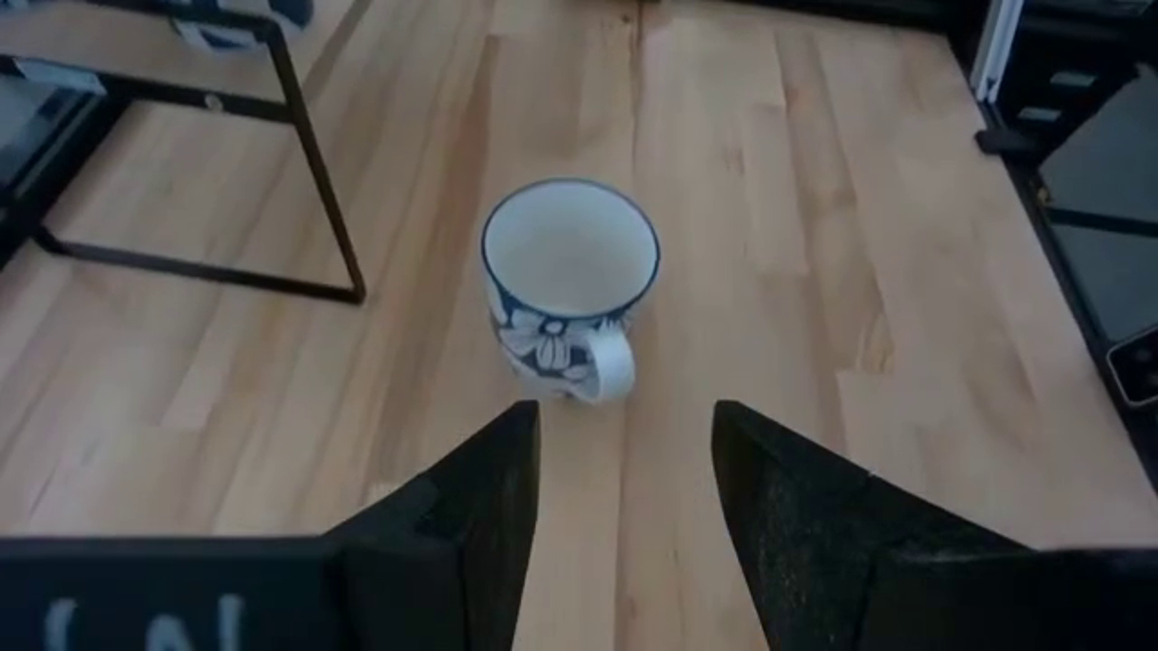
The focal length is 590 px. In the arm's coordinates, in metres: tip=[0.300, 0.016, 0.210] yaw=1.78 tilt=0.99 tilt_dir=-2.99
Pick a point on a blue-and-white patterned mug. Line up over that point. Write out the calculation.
Blue-and-white patterned mug: pixel (569, 234)
Where the gripper would land: (565, 636)
Offset right in the image ~ -0.009 m
Offset up in the image ~ 0.166 m
Image right, in the arm's axes = (cos(yaw), sin(yaw)) = (cos(1.78), sin(1.78)) = (-0.208, 0.978)
Image up, in the arm's axes = (-sin(yaw), cos(yaw)) = (-0.978, -0.208)
Move = offset right * image right + offset up * image up = -0.009 * (-0.208, 0.978) + 0.166 * (-0.978, -0.208) = (-0.160, -0.043) m
New position = tip + move = (0.300, 0.016) + (-0.160, -0.043) = (0.140, -0.027) m
Length of the move = sqrt((-0.160)**2 + (-0.043)**2) = 0.166 m
Lined up to begin with (within 0.02 m)? 0.166 >= 0.02, so no
